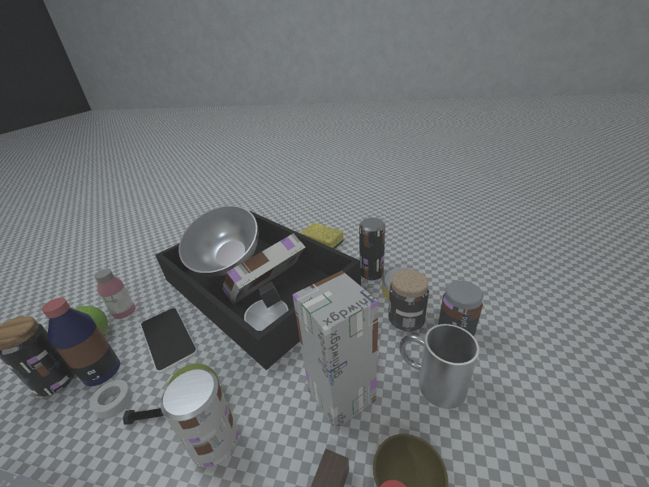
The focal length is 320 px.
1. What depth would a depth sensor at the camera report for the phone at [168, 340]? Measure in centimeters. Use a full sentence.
As far as I can tell, the phone at [168, 340] is 60 cm from the camera.
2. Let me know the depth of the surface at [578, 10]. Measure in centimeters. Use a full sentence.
The z-distance from the camera to the surface at [578, 10] is 191 cm.
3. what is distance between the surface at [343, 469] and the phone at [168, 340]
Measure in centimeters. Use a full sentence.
The surface at [343, 469] and the phone at [168, 340] sit about 39 cm from each other.
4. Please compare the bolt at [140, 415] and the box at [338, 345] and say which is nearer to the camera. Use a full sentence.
Between the bolt at [140, 415] and the box at [338, 345], the one that comes first in depth is the box.
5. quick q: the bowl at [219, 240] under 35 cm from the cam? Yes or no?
no
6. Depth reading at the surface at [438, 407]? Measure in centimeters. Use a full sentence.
The range from the camera to the surface at [438, 407] is 47 cm.
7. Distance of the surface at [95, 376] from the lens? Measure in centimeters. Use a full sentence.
Along the camera's viewing axis, the surface at [95, 376] is 53 cm out.
